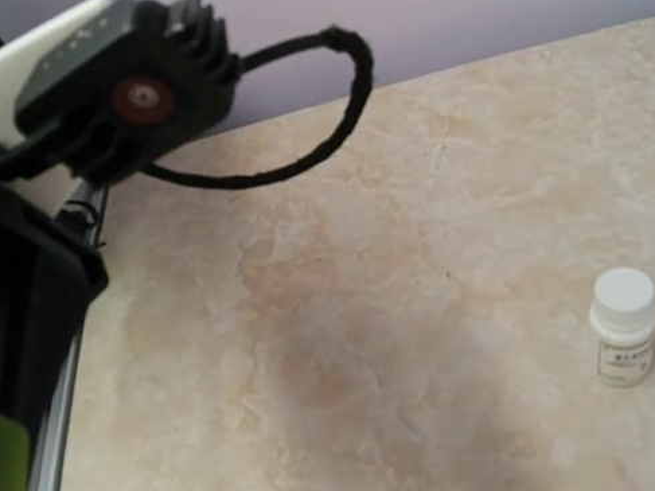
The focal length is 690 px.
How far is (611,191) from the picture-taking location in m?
0.447

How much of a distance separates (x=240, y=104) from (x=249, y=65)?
19.71 inches

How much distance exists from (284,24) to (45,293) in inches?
19.78

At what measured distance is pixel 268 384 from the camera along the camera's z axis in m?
0.399

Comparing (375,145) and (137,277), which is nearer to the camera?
(137,277)

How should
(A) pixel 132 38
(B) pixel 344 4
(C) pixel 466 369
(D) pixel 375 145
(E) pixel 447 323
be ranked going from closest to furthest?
(A) pixel 132 38
(C) pixel 466 369
(E) pixel 447 323
(D) pixel 375 145
(B) pixel 344 4

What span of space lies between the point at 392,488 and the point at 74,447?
196 mm

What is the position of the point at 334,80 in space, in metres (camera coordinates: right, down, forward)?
(0.007, -0.163, 0.665)

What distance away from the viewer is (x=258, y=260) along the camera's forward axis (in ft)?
1.585

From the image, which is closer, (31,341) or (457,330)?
(31,341)

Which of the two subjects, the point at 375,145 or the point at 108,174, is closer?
the point at 108,174

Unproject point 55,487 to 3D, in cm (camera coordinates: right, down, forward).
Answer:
(-15.9, 14.2, 37.6)

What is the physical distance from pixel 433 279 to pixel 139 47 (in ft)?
1.015

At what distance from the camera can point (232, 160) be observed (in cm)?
59.1

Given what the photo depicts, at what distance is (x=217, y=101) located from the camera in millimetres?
161

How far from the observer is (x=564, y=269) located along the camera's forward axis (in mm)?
407

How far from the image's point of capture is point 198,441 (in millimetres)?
379

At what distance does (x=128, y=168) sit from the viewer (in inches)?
6.73

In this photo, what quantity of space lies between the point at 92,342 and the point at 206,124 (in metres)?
0.338

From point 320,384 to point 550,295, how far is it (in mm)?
145

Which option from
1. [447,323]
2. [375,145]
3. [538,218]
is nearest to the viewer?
[447,323]

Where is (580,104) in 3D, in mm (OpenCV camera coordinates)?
(205, -114, 531)

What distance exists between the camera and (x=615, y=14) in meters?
0.659
